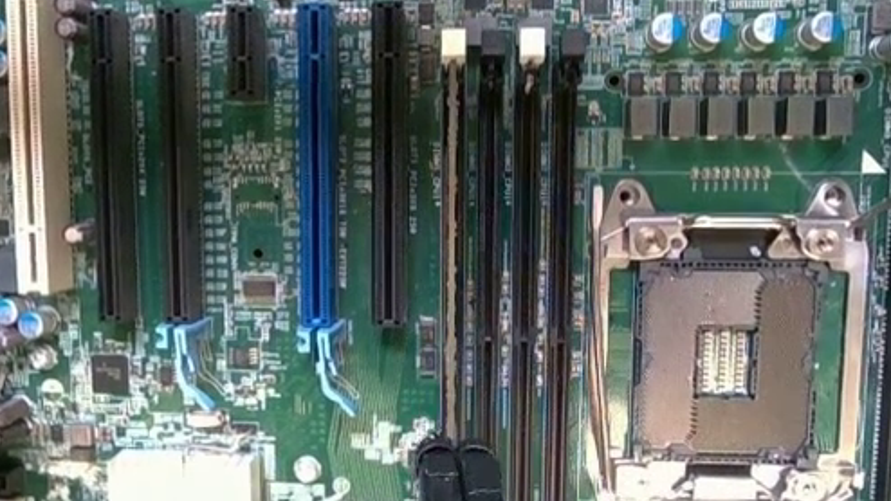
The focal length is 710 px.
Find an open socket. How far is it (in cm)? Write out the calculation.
Pixel: (727, 357)
Edges: (726, 500), (733, 216)
Apparent span = sqrt((733 - 726)**2 + (500 - 216)**2) = 284 px
Physical span ~ 8.2 cm
Distance from the camera = focal length * physical span / apparent span = 710 * 8.2 / 284 = 20.5 cm
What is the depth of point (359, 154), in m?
0.206
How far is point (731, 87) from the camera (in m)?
0.196
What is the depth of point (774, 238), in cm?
19.8
